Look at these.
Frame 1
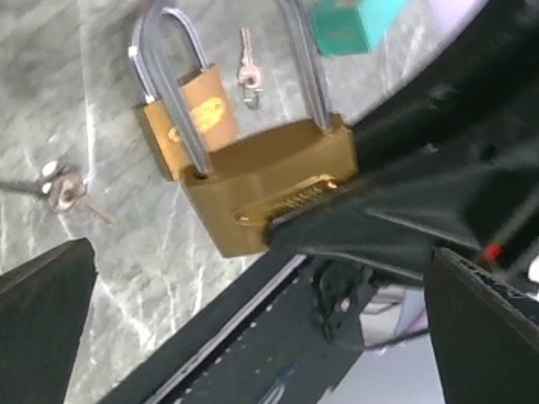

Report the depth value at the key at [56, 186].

It's 31.3 cm away.

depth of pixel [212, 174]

Approximately 19.2 cm.

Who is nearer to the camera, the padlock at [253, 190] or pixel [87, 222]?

The closer one is the padlock at [253, 190].

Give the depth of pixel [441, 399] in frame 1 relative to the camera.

Roughly 73.7 cm.

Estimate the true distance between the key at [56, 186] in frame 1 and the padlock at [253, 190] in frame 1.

My estimate is 15.9 cm.

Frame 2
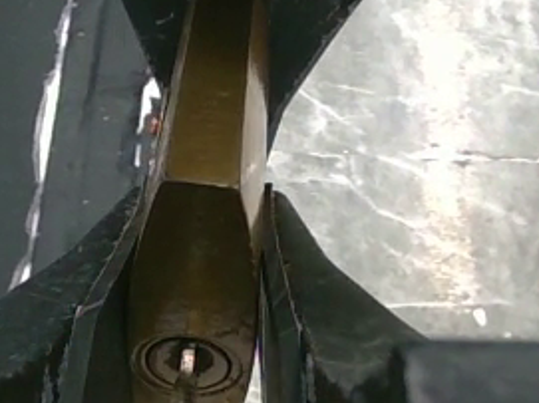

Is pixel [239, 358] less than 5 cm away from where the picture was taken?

nope

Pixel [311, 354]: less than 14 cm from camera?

yep

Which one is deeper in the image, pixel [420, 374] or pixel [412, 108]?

That would be pixel [412, 108].

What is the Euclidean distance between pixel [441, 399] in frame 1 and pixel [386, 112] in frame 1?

roughly 61.8 cm

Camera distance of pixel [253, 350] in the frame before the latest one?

44.6 cm or so.

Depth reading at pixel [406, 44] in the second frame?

Roughly 44.7 cm from the viewpoint.

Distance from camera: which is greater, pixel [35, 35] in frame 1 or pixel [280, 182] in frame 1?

Pixel [35, 35] in frame 1, by depth.

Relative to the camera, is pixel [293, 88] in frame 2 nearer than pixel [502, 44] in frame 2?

yep

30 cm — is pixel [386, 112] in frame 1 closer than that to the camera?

yep

